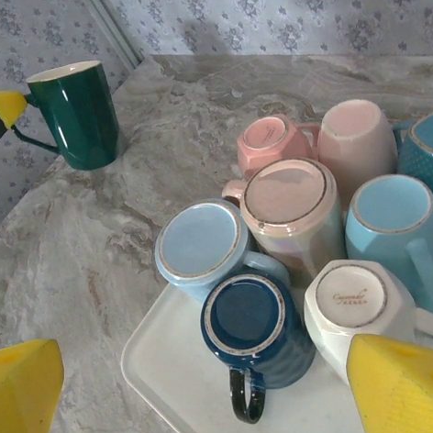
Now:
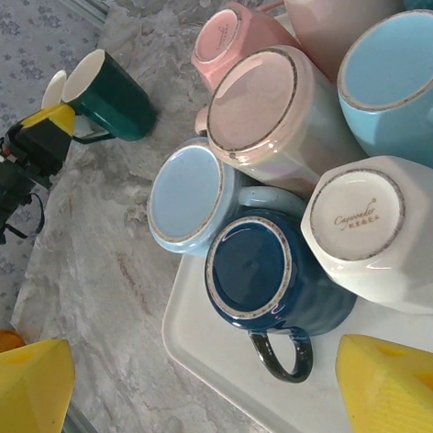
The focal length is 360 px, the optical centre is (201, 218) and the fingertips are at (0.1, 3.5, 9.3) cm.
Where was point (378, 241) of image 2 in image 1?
[364, 318]
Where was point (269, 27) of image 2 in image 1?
[303, 143]
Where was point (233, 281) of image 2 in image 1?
[229, 321]
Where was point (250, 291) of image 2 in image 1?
[242, 333]
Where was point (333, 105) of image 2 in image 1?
[338, 216]
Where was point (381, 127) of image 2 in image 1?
[374, 242]
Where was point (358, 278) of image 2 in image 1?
[342, 340]
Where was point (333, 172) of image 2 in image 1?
[339, 262]
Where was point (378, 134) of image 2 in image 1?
[370, 246]
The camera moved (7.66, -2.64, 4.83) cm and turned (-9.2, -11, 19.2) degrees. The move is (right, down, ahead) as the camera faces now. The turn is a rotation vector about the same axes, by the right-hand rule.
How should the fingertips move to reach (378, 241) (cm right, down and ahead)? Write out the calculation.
In image 1: (364, 318)
Lens distortion: small
Corrected for the turn = (364, 318) rotated by (9.2, 11, -19.2) degrees = (468, 191)
Shift in x = 468 - 378 = 90 px
Pixels from centre = 468 - 201 = 267 px
Depth = (focal length · move right - pixels from centre · move ahead) / shift = (360 · 7.66 - 267 · 4.83) / 90 = (2757.6 - 1289.61) / 90 = 1467.99 / 90 = 16.3 cm
Right of the camera = (x - centre x) · depth / focal length = (378 - 201) · 16.3 / 360 = 8.0 cm
Down from the camera = (y - centre y) · depth / focal length = (241 - 218) · 16.3 / 360 = 1.0 cm
Offset = (right, down, depth) - fingertips = (8.0, 1.0, 16.3) - (0.1, 3.5, 9.3) = (7.9, -2.5, 7.0) cm
Would closing now pinch that exact spot? no
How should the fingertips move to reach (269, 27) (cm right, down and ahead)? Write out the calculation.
In image 1: (303, 143)
Lens distortion: small
Corrected for the turn = (303, 143) rotated by (9.2, 11, -19.2) degrees = (344, 26)
Shift in x = 344 - 269 = 75 px
Pixels from centre = 344 - 201 = 143 px
Depth = (focal length · move right - pixels from centre · move ahead) / shift = (360 · 7.66 - 143 · 4.83) / 75 = (2757.6 - 690.69) / 75 = 2066.91 / 75 = 27.6 cm
Right of the camera ≈ 5.3 cm
Down from the camera ≈ -14.8 cm
Offset = (right, down, depth) - fingertips = (5.3, -14.8, 27.6) - (0.1, 3.5, 9.3) = (5.2, -18.3, 18.3) cm
Would closing now pinch that exact spot? no
